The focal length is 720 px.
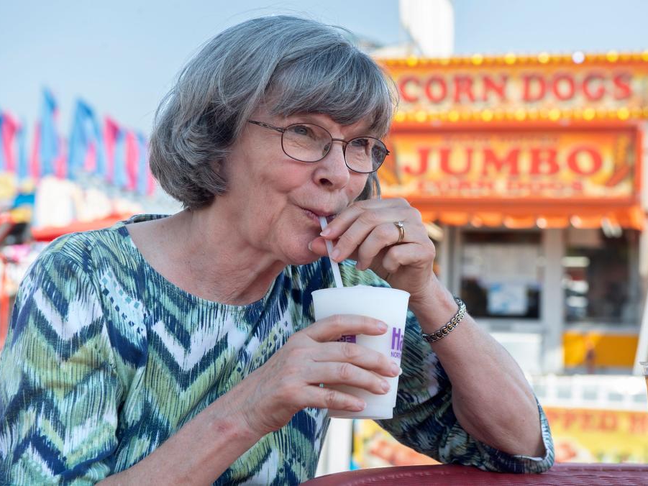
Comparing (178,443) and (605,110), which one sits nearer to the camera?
(178,443)

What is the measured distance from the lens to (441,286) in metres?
1.52

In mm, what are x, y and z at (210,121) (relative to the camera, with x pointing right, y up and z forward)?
(-242, 258, 1526)

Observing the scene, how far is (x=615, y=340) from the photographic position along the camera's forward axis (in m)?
9.75

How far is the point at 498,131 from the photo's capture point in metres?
8.93

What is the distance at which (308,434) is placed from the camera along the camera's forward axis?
1623mm

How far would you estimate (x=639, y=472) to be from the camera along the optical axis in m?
1.67

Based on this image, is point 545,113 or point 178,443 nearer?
point 178,443

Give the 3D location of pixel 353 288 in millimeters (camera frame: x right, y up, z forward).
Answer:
(48, -74, 1164)

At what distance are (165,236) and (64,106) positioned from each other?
14033mm

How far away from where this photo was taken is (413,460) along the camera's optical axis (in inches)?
156

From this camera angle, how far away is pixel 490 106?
8854mm

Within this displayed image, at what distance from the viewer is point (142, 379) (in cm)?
140

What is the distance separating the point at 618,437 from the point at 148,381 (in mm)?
3479

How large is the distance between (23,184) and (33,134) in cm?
100

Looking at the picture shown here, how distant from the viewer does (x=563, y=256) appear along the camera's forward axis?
33.2 feet

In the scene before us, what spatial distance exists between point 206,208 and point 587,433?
3.34 m

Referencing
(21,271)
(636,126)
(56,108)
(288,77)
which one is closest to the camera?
(288,77)

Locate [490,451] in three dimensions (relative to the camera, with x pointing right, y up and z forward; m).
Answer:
(0.37, -0.47, 1.62)

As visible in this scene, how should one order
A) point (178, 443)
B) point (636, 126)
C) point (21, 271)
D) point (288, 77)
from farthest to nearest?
1. point (21, 271)
2. point (636, 126)
3. point (288, 77)
4. point (178, 443)

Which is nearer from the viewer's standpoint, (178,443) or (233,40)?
(178,443)

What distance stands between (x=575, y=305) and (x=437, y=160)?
2992 mm

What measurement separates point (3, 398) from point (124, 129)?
42.6ft
